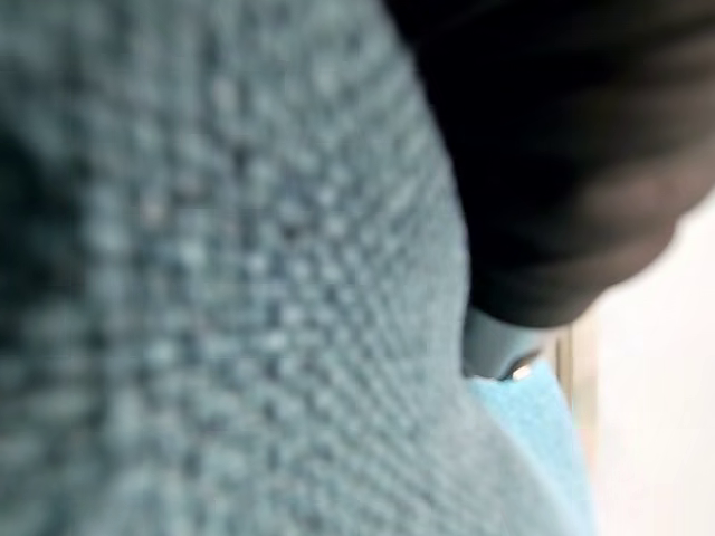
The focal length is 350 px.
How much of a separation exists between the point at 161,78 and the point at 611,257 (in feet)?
0.276

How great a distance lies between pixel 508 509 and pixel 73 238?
3.60 inches

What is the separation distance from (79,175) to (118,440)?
48 mm

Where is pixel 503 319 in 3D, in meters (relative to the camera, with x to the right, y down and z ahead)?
(0.033, 0.008, 0.085)

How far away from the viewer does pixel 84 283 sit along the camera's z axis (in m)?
0.063

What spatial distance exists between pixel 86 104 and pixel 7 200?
0.021 metres

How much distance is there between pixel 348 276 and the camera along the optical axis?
1.85 inches

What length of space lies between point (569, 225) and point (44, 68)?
0.092 m

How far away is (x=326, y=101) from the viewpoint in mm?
43

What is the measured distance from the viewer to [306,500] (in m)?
0.075

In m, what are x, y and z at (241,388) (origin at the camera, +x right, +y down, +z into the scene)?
(-0.020, 0.017, 0.058)

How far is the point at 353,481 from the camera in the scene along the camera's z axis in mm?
46

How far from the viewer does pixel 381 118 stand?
48 millimetres

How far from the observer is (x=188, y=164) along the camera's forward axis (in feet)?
0.206

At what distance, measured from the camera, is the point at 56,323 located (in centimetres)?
6.2

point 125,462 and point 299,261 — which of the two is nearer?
point 299,261

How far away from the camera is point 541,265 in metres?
0.068

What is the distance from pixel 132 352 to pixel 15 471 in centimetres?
2.7

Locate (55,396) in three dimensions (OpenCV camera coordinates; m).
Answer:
(-0.055, 0.019, 0.062)
